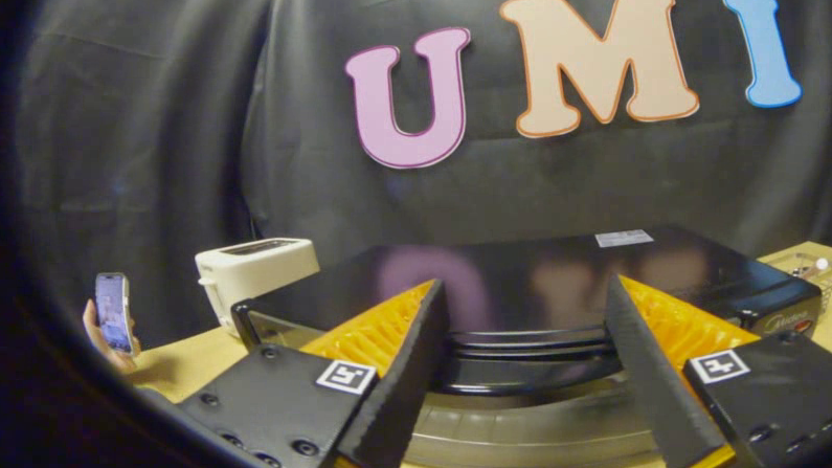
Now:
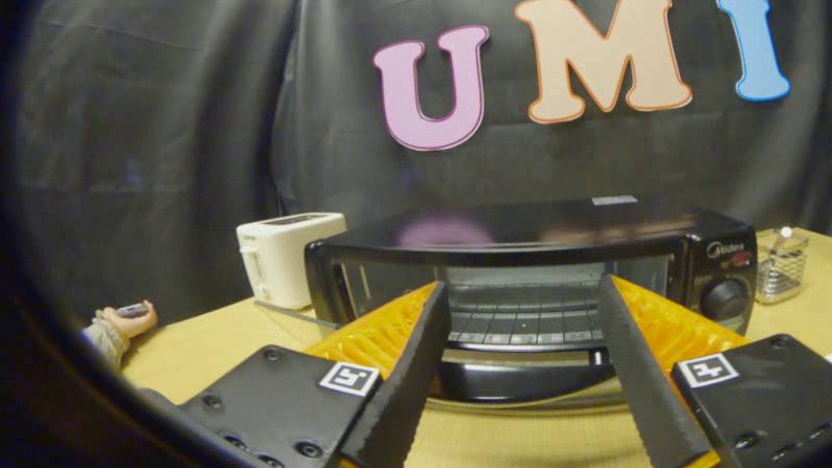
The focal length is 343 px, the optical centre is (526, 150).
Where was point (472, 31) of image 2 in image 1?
[452, 34]
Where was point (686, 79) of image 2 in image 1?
[691, 84]
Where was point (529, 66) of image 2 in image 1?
[516, 72]
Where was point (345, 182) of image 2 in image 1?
[318, 202]
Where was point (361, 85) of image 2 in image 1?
[334, 96]
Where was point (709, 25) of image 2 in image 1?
[715, 24]
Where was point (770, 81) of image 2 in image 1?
[781, 85]
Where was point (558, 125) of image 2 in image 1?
[550, 139]
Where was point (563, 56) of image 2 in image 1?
[555, 60]
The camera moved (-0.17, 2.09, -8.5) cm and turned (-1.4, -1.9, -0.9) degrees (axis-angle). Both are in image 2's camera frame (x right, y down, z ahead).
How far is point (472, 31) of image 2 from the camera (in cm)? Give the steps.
In image 1: (452, 34)
Lens distortion: too large to triangulate
Estimated depth: about 73.2 cm
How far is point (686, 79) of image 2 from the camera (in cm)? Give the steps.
In image 1: (691, 84)
Lens distortion: too large to triangulate
Estimated depth: about 67.2 cm
